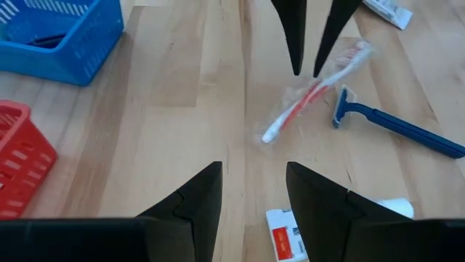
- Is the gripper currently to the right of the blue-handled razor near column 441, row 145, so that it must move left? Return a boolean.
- False
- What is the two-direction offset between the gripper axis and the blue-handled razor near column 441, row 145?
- It's 0.168 metres right and 0.023 metres down in the gripper's frame.
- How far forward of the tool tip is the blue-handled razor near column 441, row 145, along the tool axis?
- The blue-handled razor near column 441, row 145: 0.090 metres.
